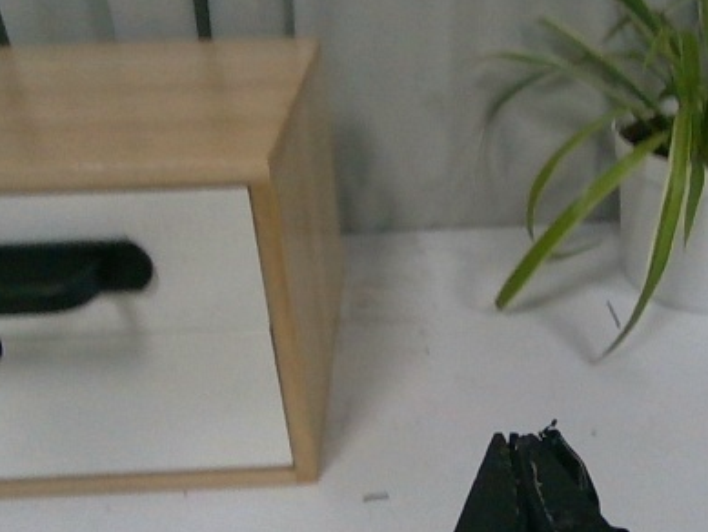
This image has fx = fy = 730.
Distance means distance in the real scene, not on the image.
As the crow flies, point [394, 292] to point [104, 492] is 27.9 cm.
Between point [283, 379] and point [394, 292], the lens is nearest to point [283, 379].
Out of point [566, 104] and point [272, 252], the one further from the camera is point [566, 104].
